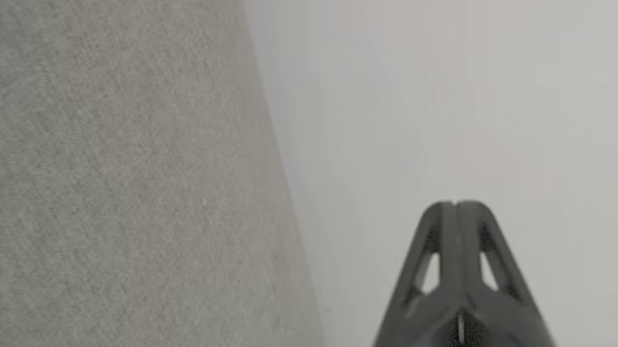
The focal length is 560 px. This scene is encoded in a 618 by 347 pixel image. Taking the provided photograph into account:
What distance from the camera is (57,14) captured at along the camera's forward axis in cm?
22.9

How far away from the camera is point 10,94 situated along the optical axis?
20.9 centimetres

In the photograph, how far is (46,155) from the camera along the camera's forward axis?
22.3 centimetres

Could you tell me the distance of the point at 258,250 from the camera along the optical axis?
15.97 inches

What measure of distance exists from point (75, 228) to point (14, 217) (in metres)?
0.027

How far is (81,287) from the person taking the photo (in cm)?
24.0

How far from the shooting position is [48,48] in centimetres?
22.5

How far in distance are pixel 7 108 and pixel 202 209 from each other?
131 millimetres

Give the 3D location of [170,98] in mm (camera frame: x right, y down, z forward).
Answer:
(-66, -38, 301)

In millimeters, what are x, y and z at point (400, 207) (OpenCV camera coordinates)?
(111, 42, 703)

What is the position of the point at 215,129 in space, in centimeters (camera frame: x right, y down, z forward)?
(-5.2, -2.7, 34.7)

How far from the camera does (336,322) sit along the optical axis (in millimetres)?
856

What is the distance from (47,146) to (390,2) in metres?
0.402

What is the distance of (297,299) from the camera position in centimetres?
49.8

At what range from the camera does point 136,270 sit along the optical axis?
0.271 meters

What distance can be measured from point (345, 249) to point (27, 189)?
0.588 meters
